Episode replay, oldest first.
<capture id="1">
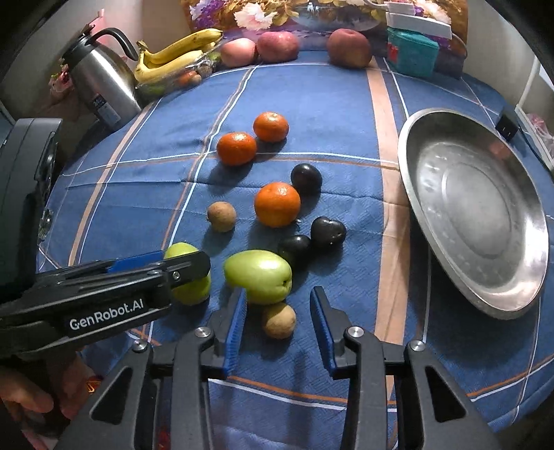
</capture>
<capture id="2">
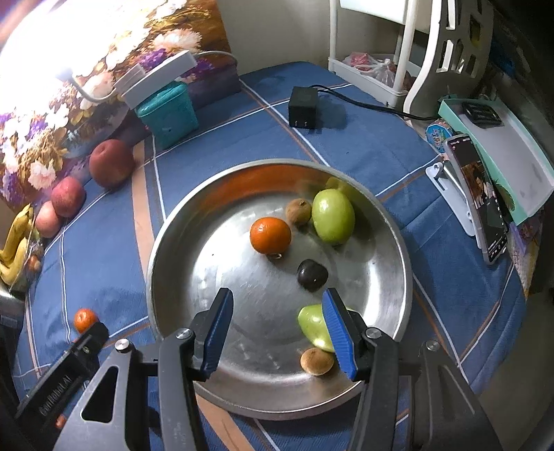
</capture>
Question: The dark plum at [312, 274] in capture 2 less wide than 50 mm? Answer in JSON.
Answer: {"answer": true}

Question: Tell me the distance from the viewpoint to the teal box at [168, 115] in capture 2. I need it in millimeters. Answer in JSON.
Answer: {"answer_mm": 241}

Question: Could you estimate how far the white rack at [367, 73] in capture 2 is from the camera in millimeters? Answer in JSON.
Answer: {"answer_mm": 326}

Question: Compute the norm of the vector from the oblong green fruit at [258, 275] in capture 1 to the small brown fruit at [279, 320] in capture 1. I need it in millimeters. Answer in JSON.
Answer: {"answer_mm": 35}

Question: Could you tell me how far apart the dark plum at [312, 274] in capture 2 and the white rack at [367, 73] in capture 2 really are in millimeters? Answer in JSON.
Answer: {"answer_mm": 451}

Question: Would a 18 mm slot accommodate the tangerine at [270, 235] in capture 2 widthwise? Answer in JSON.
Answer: {"answer": false}

